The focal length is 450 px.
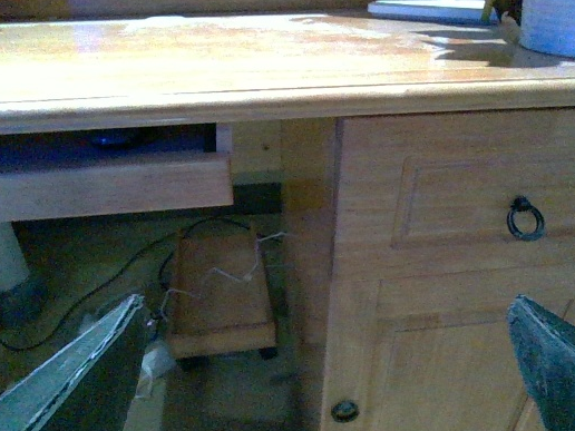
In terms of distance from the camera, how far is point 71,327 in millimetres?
1263

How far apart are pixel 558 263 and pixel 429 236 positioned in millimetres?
182

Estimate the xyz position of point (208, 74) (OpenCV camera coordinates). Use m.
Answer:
(-0.076, -0.136, 0.426)

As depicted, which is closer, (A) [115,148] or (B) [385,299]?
(A) [115,148]

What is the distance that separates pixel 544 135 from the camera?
0.42 metres

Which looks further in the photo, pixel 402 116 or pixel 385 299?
pixel 385 299

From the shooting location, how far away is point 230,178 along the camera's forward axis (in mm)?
409

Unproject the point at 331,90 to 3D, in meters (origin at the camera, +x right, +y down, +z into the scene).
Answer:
(0.038, -0.107, 0.379)

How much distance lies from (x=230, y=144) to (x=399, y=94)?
0.510 feet

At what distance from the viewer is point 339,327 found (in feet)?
1.80

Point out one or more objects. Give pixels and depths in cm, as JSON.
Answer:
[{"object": "drawer cabinet", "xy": [466, 310], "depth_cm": 55.6}]

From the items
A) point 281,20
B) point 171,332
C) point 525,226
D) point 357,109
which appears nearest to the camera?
point 357,109

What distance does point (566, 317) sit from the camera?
590 mm

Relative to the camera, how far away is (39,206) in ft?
1.28

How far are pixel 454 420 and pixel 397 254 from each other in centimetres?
37.0

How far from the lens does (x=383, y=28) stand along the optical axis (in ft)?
2.11

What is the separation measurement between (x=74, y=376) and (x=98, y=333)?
12mm

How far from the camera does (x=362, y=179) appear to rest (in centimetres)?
43.0
